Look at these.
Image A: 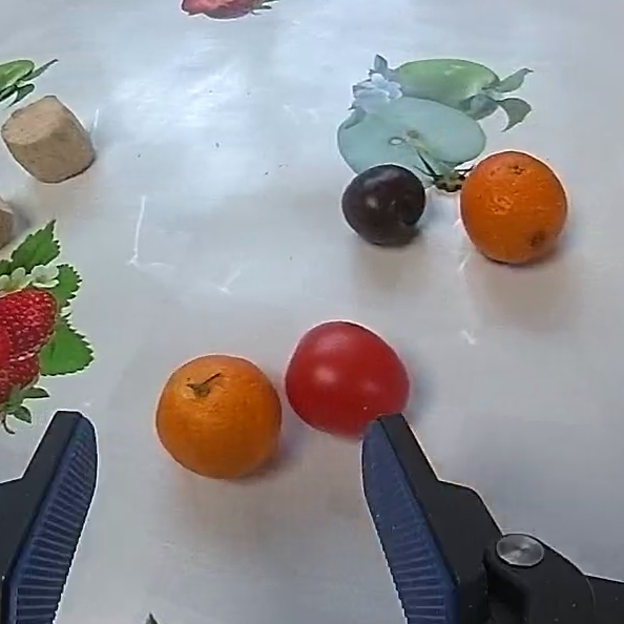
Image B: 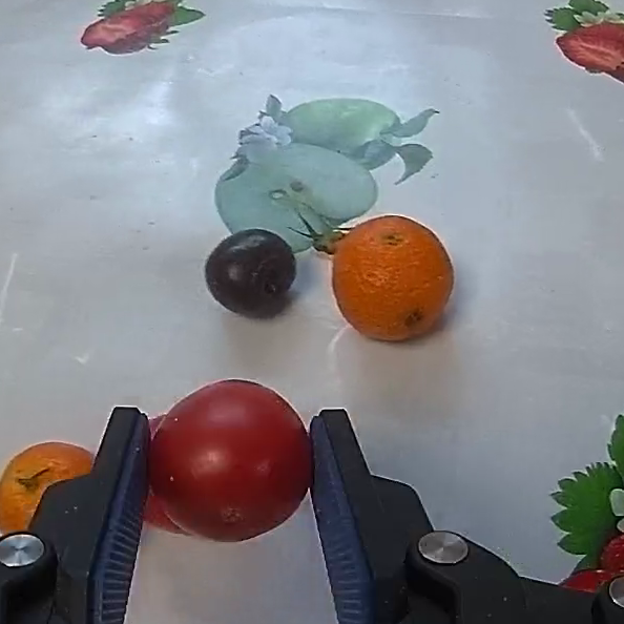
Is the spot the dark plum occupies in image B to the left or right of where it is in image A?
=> Left
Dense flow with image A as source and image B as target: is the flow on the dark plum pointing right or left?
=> Left
